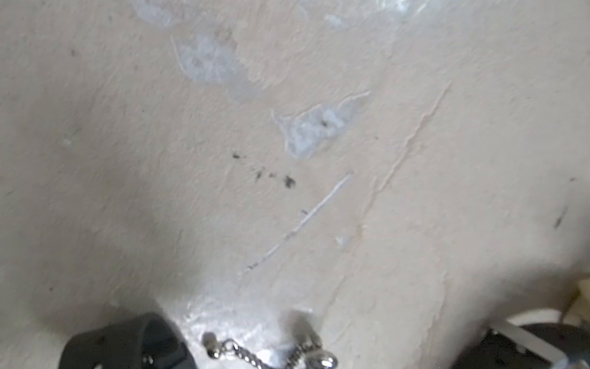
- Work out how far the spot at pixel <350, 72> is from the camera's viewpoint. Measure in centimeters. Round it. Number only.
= 13
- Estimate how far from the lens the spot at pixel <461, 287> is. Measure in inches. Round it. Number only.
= 6
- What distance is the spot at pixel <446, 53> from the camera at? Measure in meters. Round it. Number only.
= 0.14
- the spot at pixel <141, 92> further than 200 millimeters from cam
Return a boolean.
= False
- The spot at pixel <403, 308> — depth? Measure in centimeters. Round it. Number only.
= 16
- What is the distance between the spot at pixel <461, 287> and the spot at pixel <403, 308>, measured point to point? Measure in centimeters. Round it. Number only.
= 2
